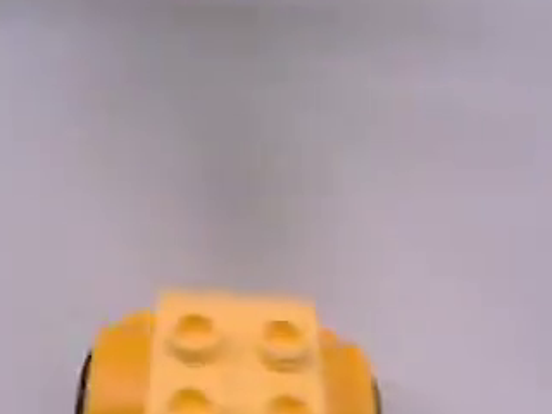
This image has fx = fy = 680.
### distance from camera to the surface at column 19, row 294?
approx. 0.177 m

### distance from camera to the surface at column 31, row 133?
approx. 0.233 m

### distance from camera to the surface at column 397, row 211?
approx. 0.229 m

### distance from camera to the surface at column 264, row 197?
approx. 0.224 m

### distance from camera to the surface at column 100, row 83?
approx. 0.264 m

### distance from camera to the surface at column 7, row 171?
approx. 0.216 m

